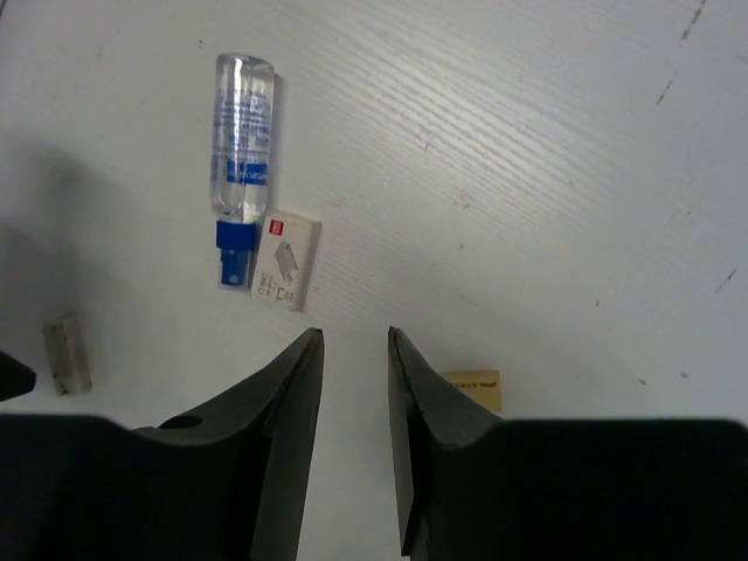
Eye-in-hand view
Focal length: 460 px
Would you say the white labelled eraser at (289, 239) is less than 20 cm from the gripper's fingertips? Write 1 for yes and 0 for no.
1
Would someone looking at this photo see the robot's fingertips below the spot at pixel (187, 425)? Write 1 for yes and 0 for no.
0
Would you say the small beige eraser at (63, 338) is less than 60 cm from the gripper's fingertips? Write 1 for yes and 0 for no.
1
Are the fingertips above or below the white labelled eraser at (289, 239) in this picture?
below
